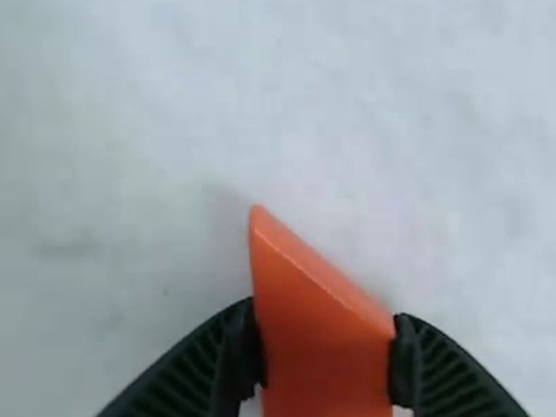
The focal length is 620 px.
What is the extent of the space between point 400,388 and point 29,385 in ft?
0.293

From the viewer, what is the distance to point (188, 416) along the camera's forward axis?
0.094 metres

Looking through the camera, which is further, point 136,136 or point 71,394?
point 71,394

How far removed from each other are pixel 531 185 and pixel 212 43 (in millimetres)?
65

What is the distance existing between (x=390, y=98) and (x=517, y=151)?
0.085ft

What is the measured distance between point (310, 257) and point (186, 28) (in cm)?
4.8

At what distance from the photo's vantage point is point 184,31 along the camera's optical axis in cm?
11.5

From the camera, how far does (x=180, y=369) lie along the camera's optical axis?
0.343ft

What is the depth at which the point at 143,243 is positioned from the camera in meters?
0.133

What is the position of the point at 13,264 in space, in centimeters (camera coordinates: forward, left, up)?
(14.0, 5.6, -1.2)

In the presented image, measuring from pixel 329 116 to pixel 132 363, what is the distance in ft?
0.242

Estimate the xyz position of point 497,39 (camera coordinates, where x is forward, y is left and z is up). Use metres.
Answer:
(0.106, -0.038, 0.030)

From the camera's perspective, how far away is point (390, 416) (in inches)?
4.85

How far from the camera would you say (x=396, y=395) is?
11.6cm

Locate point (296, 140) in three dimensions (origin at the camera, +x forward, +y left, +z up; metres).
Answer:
(0.119, -0.004, 0.013)

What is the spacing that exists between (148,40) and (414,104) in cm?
5.0

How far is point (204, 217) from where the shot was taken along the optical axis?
0.422 feet

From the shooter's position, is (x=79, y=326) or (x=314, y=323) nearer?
(x=314, y=323)

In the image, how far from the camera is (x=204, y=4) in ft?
0.370

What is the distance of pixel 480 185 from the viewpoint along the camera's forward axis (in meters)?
0.116

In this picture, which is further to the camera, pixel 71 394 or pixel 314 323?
pixel 71 394
